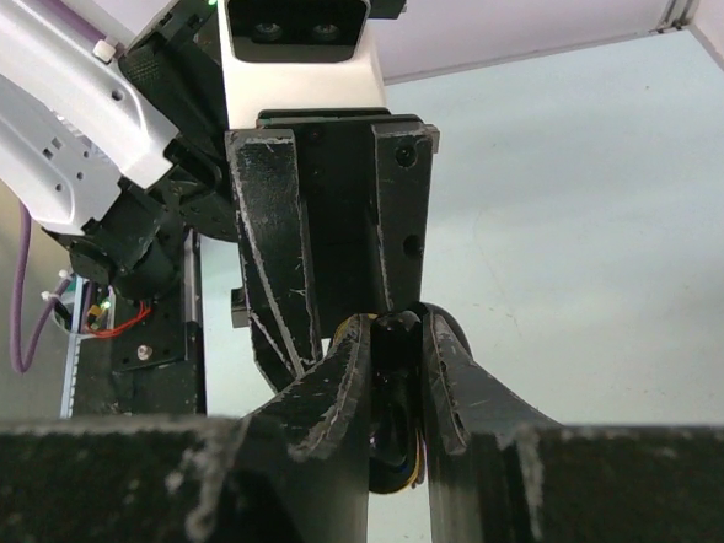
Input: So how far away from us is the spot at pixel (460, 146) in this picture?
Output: approximately 64.4 cm
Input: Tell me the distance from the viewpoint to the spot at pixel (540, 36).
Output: approximately 76.2 cm
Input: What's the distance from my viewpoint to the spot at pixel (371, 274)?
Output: approximately 21.0 cm
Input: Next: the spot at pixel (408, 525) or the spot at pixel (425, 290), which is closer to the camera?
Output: the spot at pixel (408, 525)
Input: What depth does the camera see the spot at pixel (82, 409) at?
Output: approximately 51.7 cm
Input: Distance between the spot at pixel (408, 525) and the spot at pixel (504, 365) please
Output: approximately 16.7 cm
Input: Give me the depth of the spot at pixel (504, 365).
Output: approximately 49.9 cm
